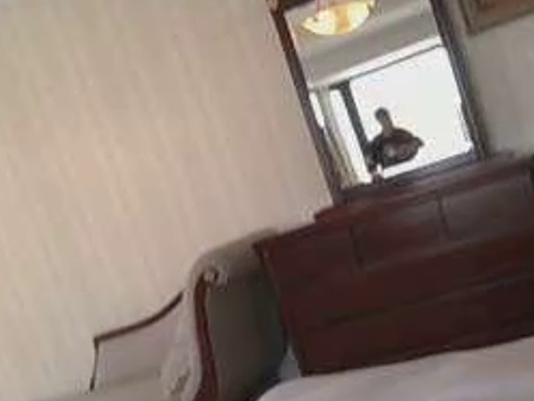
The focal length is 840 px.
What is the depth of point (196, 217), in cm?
384.5
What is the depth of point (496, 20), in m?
3.309
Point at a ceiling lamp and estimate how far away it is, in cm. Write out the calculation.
Location: (344, 11)
Edge pixels: (303, 26), (376, 2)
Size in pixels = √((376 - 303)² + (26 - 2)²) = 77 px
Real size ≈ 31.9 cm
Distance = focal length × real size / size in pixels = 840 × 31.9 / 77 = 348.0 cm
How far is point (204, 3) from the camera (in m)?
3.594
